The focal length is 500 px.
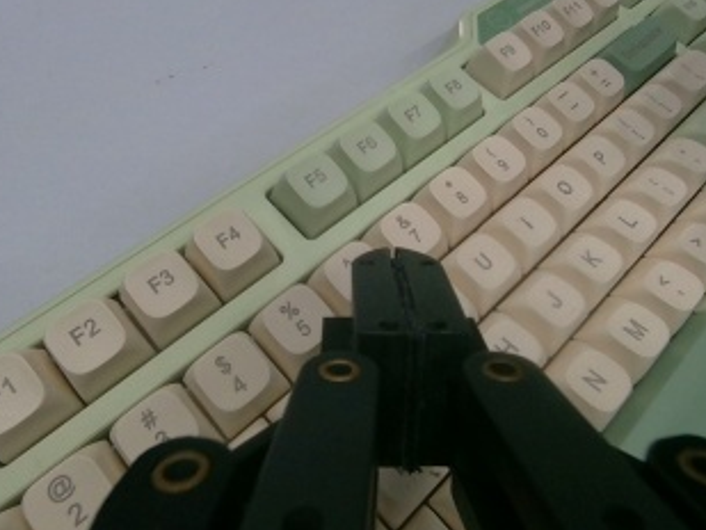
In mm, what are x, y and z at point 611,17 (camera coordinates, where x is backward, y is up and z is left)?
(-191, 95, -99)

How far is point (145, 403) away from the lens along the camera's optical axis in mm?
103

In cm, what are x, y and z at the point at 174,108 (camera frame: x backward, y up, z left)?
(-19.7, 6.3, 7.2)

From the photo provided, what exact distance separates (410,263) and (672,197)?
0.10 metres

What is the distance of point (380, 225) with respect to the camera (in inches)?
5.09

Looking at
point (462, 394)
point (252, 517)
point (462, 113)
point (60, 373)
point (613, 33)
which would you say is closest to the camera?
point (252, 517)

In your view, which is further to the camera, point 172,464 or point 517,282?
point 517,282

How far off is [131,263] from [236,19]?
15.8cm

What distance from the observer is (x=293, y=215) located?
0.443ft

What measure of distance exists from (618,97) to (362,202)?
3.89 inches

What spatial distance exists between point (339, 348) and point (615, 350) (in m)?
0.08

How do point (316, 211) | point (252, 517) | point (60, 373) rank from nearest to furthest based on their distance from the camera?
1. point (252, 517)
2. point (60, 373)
3. point (316, 211)

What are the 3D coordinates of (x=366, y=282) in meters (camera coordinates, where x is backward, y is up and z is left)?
(-0.089, -0.003, -0.002)

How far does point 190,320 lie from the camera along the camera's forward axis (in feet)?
0.38

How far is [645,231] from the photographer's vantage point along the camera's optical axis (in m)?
0.14

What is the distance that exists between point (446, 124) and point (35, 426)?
134 millimetres

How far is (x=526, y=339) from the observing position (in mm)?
121

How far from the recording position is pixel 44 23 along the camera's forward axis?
21.9 cm

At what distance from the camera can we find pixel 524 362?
73 mm

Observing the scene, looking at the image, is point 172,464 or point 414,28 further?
point 414,28

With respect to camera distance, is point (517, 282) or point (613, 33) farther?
point (613, 33)

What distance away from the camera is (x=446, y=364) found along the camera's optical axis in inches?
3.00

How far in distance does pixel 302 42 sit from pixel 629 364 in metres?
0.18
